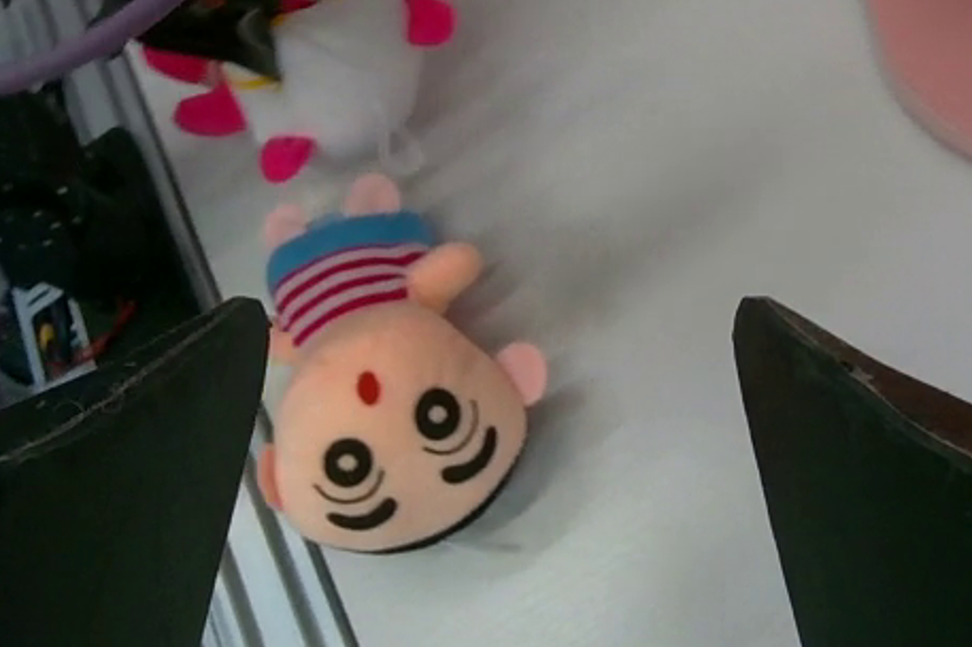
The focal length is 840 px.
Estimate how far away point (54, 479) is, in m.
0.080
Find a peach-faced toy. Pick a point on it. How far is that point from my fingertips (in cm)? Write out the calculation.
Where the fingertips would meet: pixel (500, 316), depth ≈ 14.9 cm
Peach-faced toy: pixel (400, 420), depth ≈ 34.7 cm
Forward = object depth - fingertip depth = 34.7 - 14.9 = 19.8 cm
Right of the fingertips ≈ -4.6 cm
Down from the fingertips ≈ 7.0 cm
Straight-line distance = √(forward² + right² + down²) = √(19.8² + (-4.6)² + 7.0²) = 21.5 cm
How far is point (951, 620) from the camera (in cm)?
7.7
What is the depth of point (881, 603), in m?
0.092
